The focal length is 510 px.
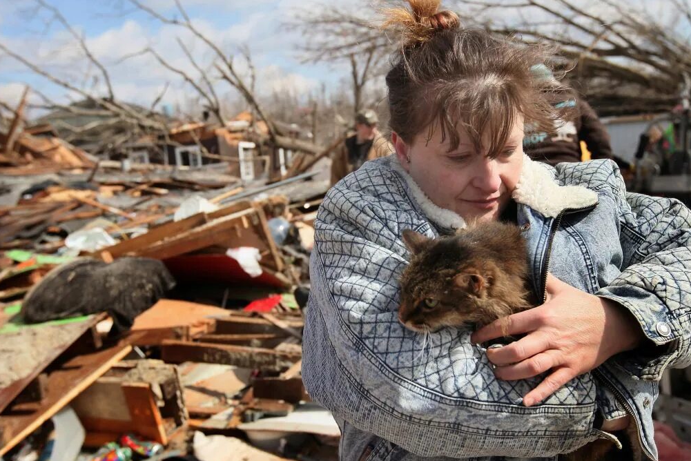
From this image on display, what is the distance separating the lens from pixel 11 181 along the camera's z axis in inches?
450

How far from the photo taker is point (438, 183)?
4.69ft

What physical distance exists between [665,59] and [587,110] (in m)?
9.86

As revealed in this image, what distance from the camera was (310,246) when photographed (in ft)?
24.7

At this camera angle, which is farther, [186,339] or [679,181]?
[679,181]

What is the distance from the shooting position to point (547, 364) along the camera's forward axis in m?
1.13

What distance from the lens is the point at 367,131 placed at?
26.5ft

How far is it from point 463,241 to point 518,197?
20cm

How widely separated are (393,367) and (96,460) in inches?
152

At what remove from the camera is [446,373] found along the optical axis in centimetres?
115

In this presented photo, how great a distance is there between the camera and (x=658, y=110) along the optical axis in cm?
1145

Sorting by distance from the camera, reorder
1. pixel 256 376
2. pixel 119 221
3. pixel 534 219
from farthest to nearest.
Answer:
pixel 119 221
pixel 256 376
pixel 534 219

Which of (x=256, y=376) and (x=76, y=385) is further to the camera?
(x=256, y=376)

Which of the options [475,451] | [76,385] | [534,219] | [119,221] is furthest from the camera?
[119,221]

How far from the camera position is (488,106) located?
1.34 meters

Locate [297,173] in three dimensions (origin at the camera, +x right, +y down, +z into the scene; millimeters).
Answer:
(-1190, -1436, 12998)

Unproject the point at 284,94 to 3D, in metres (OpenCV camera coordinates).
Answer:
(-4.30, -9.57, 36.45)

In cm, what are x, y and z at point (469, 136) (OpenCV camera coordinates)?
(33, -25, 135)

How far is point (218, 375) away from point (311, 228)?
10.7 ft

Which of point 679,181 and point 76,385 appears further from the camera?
point 679,181

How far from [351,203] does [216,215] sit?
18.6ft

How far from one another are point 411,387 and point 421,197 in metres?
0.56

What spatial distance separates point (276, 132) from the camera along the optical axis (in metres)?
14.8
